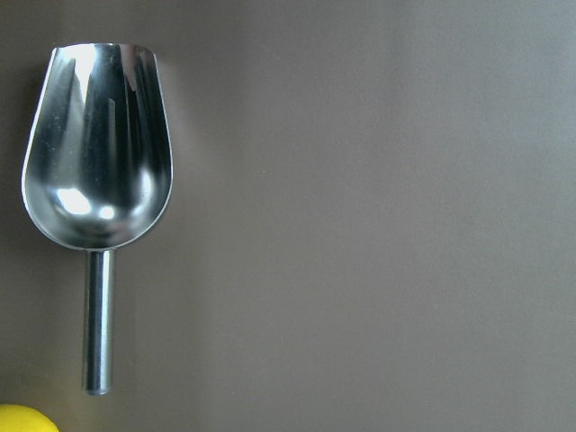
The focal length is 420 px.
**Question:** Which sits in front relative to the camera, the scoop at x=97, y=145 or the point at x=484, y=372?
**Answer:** the scoop at x=97, y=145

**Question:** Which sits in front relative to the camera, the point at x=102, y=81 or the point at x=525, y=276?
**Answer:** the point at x=102, y=81

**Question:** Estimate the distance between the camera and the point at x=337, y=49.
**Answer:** 305 millimetres

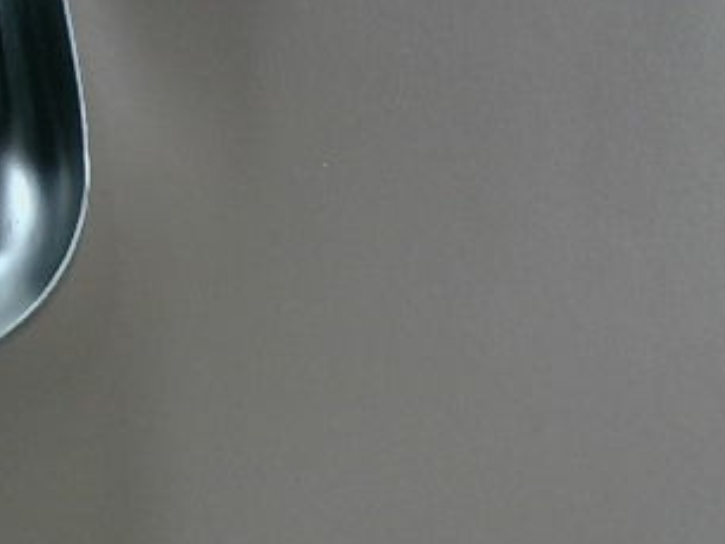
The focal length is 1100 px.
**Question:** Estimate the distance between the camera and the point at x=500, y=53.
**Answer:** 312 millimetres

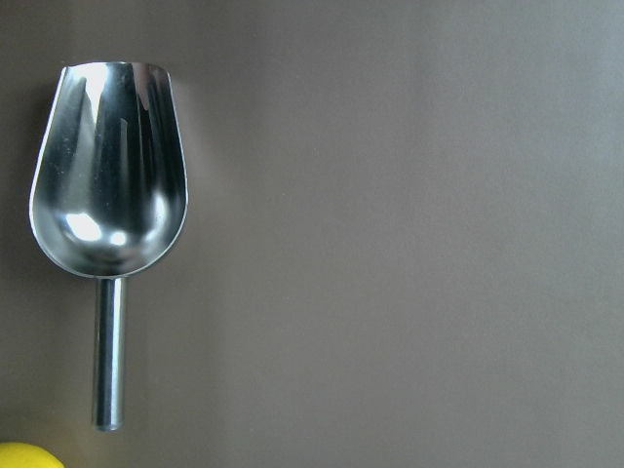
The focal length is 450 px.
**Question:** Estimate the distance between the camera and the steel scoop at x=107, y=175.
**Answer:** 295 millimetres

